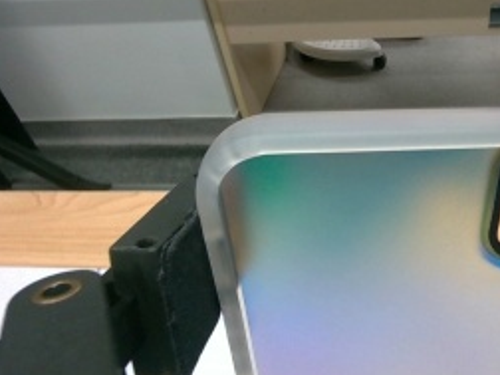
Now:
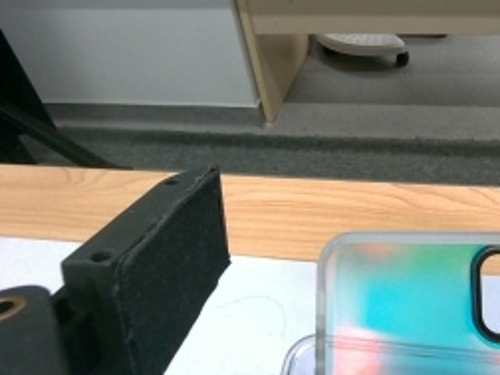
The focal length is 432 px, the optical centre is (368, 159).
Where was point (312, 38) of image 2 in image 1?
[289, 46]
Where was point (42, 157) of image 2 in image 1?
[17, 178]
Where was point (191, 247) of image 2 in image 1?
on the gripper
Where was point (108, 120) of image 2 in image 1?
[84, 136]
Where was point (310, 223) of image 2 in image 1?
hidden
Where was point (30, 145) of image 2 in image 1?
[4, 166]
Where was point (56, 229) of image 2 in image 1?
[27, 254]
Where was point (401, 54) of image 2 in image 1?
[378, 58]
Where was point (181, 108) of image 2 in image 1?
[159, 121]
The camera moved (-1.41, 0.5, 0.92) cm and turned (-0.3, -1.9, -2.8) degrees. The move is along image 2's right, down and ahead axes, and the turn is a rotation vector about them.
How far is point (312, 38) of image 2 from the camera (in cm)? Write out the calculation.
Match in image 1: (289, 46)
Lens distortion: small
Without the rotation = (289, 46) rotated by (0.3, 1.9, 2.8) degrees = (309, 41)
Parallax in x = 309 − 312 = -3 px, too small to triangulate
Depth by eye ≈ 197.0 cm
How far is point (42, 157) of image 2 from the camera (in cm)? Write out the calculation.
Match in image 1: (17, 178)
Lens distortion: small
Without the rotation = (17, 178) rotated by (0.3, 1.9, 2.8) degrees = (40, 159)
Parallax in x = 40 − 42 = -2 px, too small to triangulate
Depth by eye ≈ 141.3 cm
